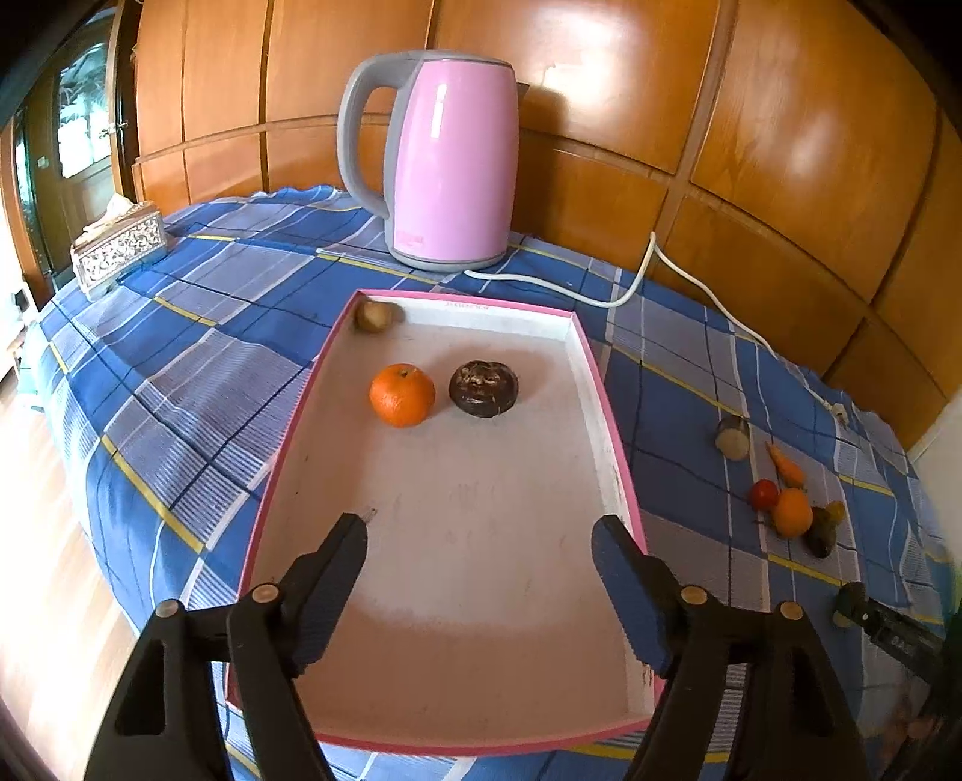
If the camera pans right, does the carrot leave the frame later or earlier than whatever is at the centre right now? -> Later
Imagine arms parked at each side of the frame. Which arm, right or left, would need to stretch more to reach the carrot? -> Left
